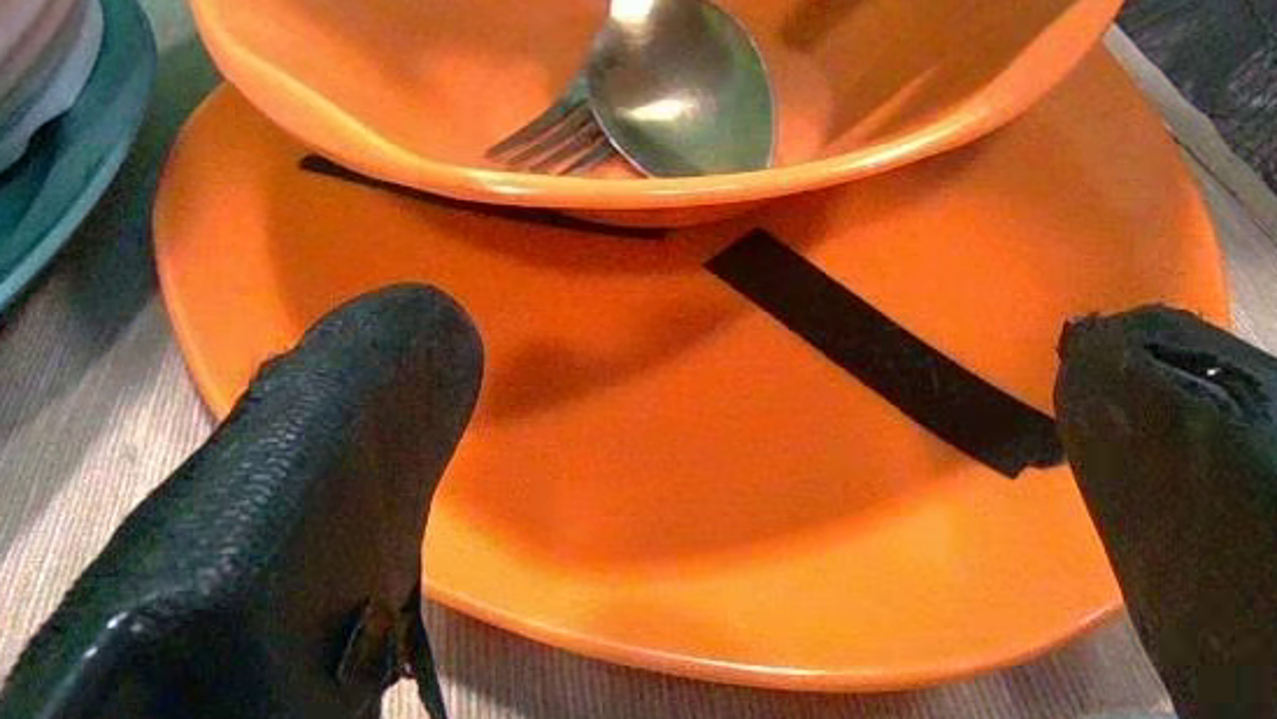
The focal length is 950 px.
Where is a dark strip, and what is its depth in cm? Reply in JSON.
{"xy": [994, 429], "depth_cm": 16.0}
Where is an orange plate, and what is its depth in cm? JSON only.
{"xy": [680, 494], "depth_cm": 15.4}
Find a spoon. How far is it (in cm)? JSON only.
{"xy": [673, 87], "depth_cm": 20.5}
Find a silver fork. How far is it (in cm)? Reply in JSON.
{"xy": [561, 140], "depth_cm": 20.8}
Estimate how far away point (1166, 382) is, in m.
0.079
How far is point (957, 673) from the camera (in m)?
0.124
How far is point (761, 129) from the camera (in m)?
0.204
